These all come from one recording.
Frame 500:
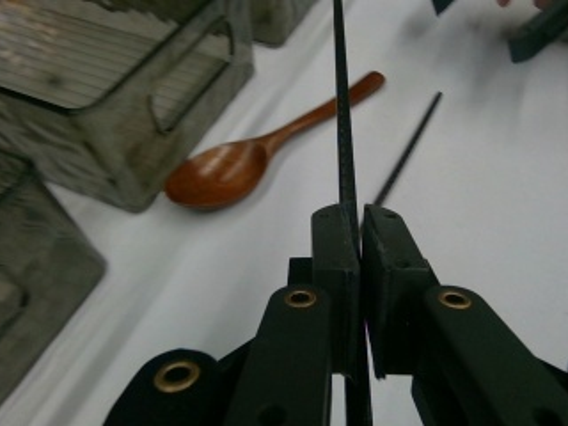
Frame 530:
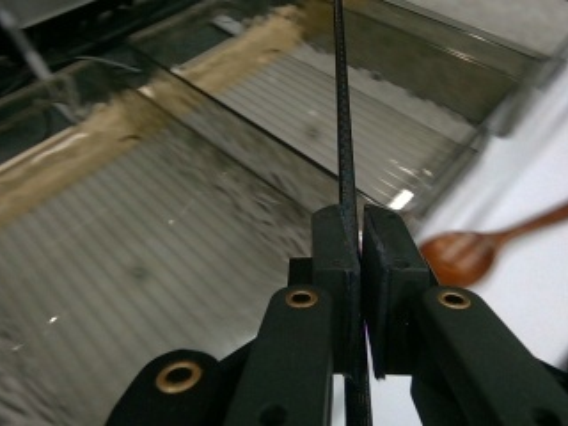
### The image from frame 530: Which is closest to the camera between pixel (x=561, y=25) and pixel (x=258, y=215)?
pixel (x=258, y=215)

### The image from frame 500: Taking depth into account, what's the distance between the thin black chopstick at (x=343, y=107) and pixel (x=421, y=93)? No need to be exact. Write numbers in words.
six inches

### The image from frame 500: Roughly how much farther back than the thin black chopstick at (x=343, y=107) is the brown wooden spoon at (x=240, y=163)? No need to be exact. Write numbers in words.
three inches

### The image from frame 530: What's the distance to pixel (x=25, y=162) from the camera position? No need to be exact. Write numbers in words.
thirteen inches

